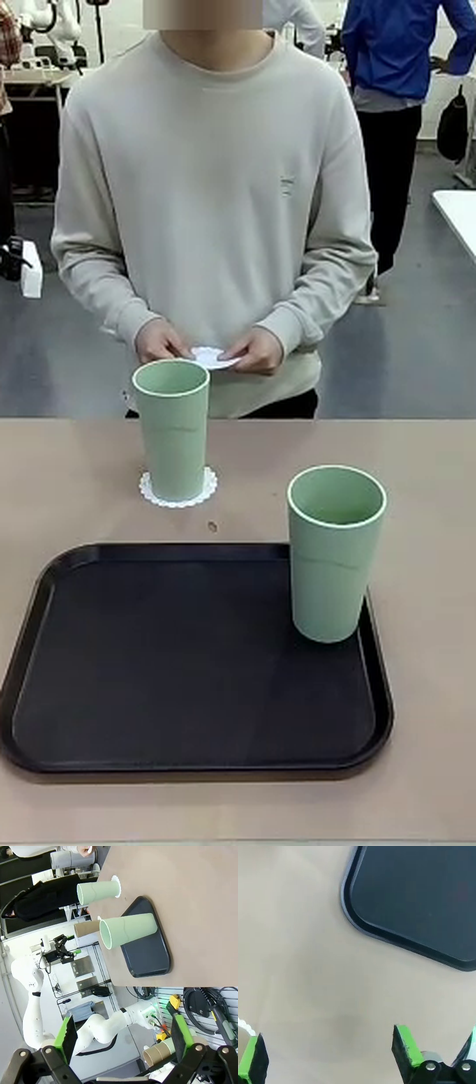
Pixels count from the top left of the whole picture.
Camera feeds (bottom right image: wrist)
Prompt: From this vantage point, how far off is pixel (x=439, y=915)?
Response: 324 mm.

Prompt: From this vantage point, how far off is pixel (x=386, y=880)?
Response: 303 mm.

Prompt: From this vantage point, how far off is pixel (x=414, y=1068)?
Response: 104 mm.

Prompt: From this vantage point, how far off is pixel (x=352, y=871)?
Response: 294 mm.

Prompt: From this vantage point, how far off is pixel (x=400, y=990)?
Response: 350 mm.

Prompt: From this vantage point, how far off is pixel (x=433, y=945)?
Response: 334 mm.

